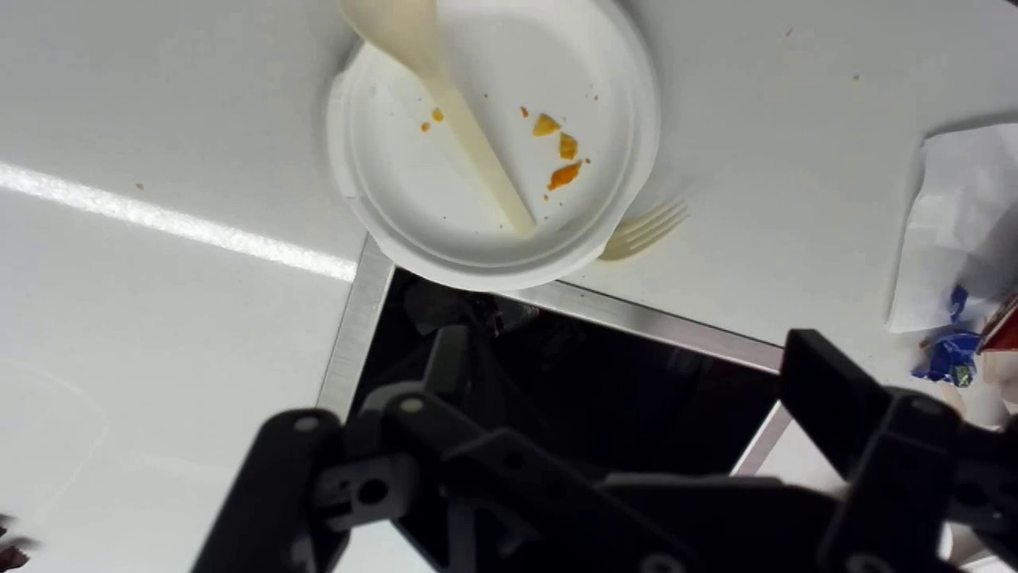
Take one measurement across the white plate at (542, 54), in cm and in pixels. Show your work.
Physical size ≈ 14.8 cm
Edge pixels: (328, 145), (657, 145)
Apparent size = 657 − 328 = 329 px
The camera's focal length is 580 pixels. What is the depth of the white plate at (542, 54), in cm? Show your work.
Depth = focal length × physical size ÷ apparent size = 580 × 14.8 ÷ 329 = 26.1 cm
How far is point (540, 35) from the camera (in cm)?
25.8
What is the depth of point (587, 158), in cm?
28.3
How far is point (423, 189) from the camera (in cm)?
27.9
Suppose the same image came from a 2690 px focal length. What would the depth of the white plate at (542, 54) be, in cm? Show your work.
Depth = focal length × physical size ÷ apparent size = 2690 × 14.8 ÷ 329 = 121.0 cm
